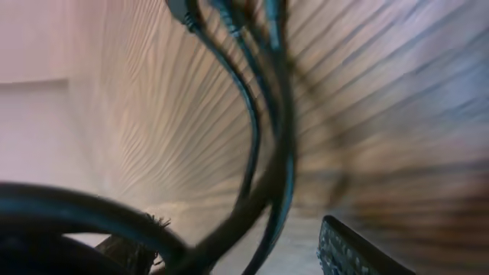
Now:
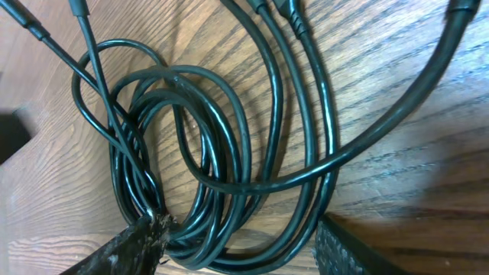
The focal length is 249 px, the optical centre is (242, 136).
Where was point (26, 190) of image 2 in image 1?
[107, 182]
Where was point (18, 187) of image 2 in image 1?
[102, 180]
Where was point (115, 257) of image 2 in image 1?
on the gripper
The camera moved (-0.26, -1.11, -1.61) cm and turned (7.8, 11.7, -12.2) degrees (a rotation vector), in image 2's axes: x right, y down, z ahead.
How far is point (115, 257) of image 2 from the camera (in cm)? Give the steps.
In image 1: it moves with the camera, so can't triangulate
Depth ~ 6.2 cm
